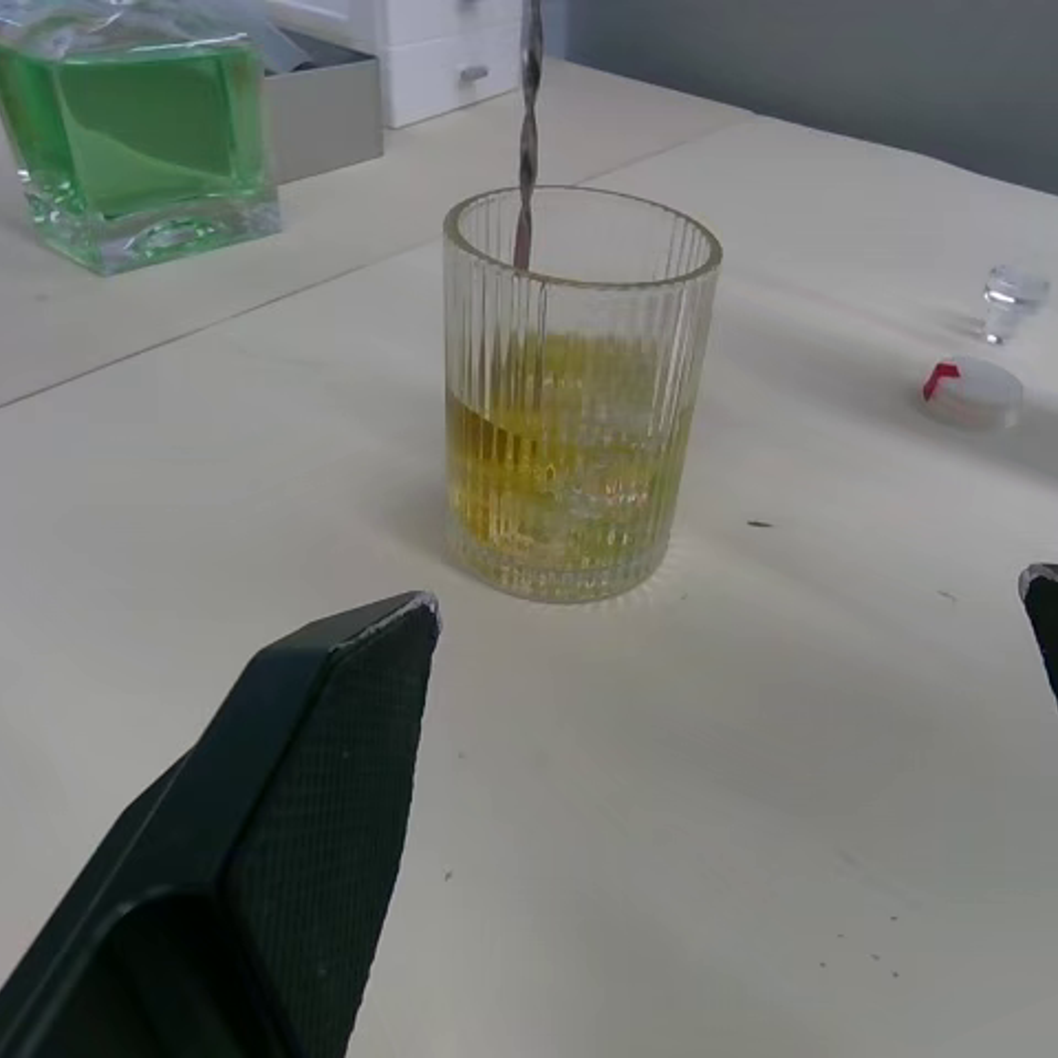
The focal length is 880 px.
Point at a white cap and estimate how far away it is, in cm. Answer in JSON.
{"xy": [968, 391], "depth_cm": 36.2}
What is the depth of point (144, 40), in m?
0.346
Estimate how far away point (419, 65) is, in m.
0.553
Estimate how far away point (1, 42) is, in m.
0.333
